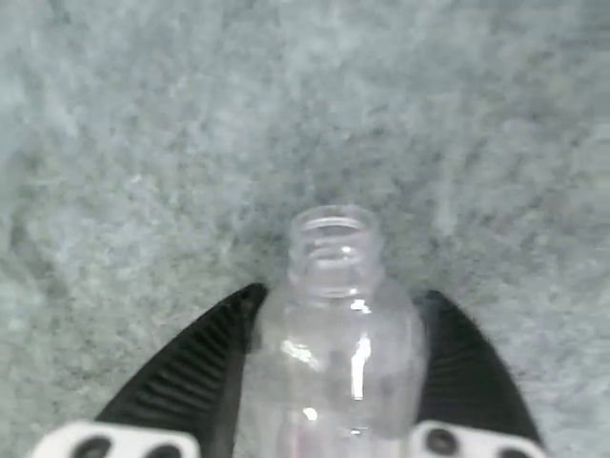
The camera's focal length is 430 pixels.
Measured from the camera, the spot at pixel <209, 118> is 10.2 centimetres away.
The spot at pixel <329, 231> and the spot at pixel <231, 176> sit about 2.8 centimetres from each other.
The spot at pixel <300, 114> has a depth from the camera of 10.2 centimetres.
The real-world distance between the spot at pixel <294, 177> and the spot at pixel <478, 439> is approximately 6.8 centimetres.
The distance from the spot at pixel <300, 114> to the spot at pixel <149, 123> is 3.6 centimetres.
